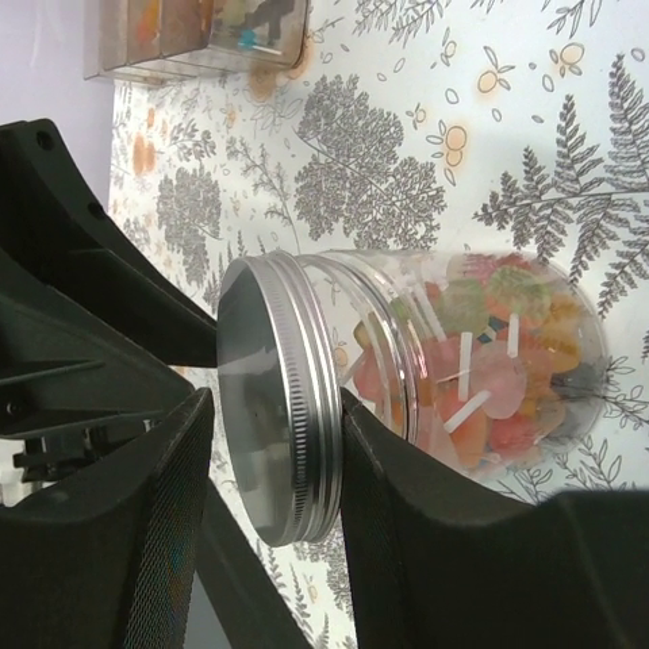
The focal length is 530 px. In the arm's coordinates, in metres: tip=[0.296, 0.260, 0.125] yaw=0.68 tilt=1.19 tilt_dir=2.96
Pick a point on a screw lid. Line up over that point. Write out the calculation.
Screw lid: at (250, 392)
Where the gripper would land: (271, 398)
Offset right in the picture ~ -0.004 m
Offset up in the picture ~ 0.001 m
Picture right, in the arm's axes = (cos(yaw), sin(yaw)) = (cos(0.68), sin(0.68)) = (0.778, 0.629)
Picture up, in the arm's axes = (-sin(yaw), cos(yaw)) = (-0.629, 0.778)
Move = offset right * picture right + offset up * picture up = -0.004 * (0.778, 0.629) + 0.001 * (-0.629, 0.778) = (-0.004, -0.002) m
New position = tip + move = (0.296, 0.260) + (-0.004, -0.002) = (0.292, 0.258) m
Distance to move = sqrt((-0.004)**2 + (-0.002)**2) = 0.004 m
Lined up already (within 0.02 m)? 0.004 < 0.02, so yes
